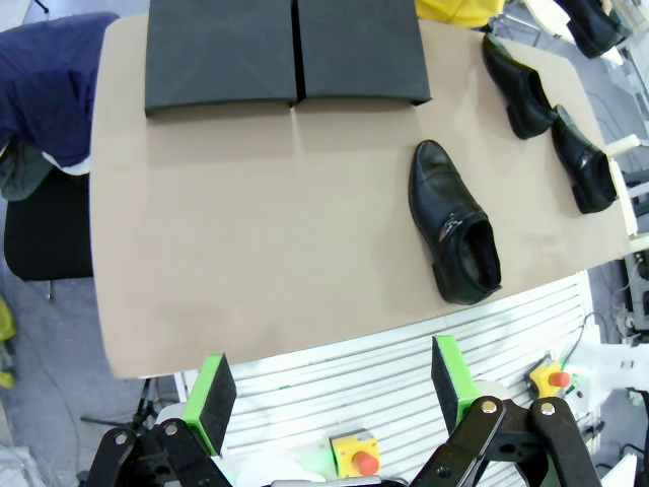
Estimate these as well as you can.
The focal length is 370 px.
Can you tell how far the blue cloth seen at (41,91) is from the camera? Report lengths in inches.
about 26.0in
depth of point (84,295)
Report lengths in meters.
about 1.178m
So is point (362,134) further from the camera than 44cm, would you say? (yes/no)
yes
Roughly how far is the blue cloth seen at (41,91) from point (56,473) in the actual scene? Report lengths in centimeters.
about 141.1cm
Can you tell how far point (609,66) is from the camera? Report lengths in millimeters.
about 2503mm
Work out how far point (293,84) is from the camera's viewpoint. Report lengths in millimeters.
about 483mm
